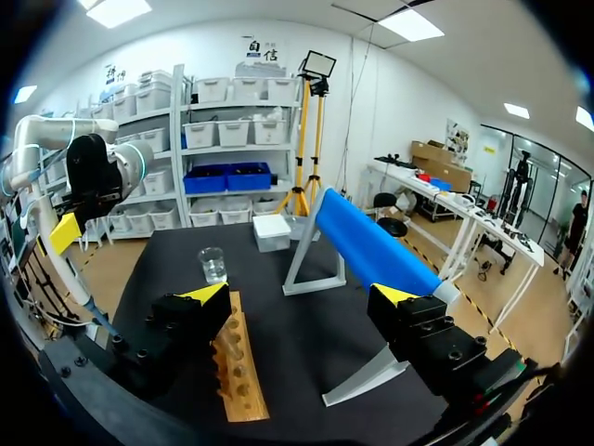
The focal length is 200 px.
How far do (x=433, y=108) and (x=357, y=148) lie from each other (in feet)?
6.504

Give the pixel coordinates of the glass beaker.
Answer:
(212, 265)

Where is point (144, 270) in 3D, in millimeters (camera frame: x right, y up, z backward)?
(-484, -167, -445)

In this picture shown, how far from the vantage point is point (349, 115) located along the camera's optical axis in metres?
2.311

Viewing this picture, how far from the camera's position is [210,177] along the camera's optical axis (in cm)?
162.1

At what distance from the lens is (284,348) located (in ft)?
1.050

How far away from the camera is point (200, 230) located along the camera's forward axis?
2.262 ft

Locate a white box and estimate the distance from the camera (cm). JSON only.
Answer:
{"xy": [271, 233], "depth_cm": 59.1}

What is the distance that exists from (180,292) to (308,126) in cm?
223.1

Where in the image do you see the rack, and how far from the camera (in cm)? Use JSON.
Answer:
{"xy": [239, 367], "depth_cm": 20.8}

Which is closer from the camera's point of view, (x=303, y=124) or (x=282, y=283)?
(x=282, y=283)

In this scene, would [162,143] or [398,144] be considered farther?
[398,144]

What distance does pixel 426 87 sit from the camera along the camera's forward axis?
2.392 metres

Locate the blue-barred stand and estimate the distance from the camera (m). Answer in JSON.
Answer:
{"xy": [371, 245], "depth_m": 0.225}

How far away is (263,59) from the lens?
170.8cm

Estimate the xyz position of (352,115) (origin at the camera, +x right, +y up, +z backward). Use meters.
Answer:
(0.691, 1.361, -2.331)

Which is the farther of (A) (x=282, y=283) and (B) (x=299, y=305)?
(A) (x=282, y=283)

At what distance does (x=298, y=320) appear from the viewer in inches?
15.24

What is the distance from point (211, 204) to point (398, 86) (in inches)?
125.17

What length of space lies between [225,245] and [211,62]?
2.208 metres

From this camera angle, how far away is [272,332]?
1.165 ft
